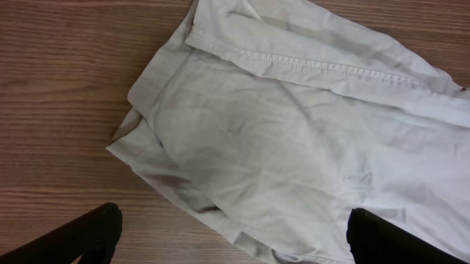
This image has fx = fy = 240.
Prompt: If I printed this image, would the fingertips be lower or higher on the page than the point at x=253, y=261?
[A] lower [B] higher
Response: B

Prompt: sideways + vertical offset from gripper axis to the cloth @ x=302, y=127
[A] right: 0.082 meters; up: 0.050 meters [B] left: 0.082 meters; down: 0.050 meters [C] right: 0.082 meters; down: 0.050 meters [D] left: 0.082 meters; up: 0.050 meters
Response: C

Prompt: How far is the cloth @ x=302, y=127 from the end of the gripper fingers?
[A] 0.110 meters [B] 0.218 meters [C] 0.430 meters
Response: B

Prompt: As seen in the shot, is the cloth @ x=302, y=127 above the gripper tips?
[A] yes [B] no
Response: A

